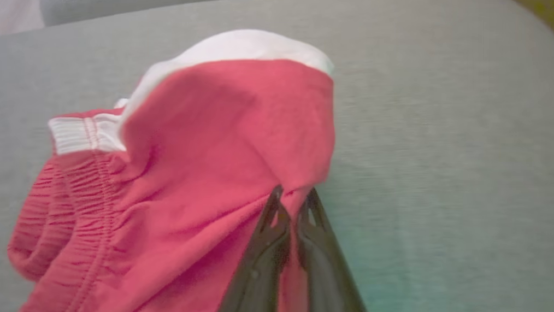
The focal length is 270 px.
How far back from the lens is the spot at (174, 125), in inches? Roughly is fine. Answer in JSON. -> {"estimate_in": 5}
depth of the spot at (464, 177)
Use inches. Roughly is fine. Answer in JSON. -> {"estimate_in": 6}
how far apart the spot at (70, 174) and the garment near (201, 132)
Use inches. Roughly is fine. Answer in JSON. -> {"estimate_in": 3}
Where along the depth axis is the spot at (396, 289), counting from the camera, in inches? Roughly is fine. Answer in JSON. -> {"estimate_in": 5}
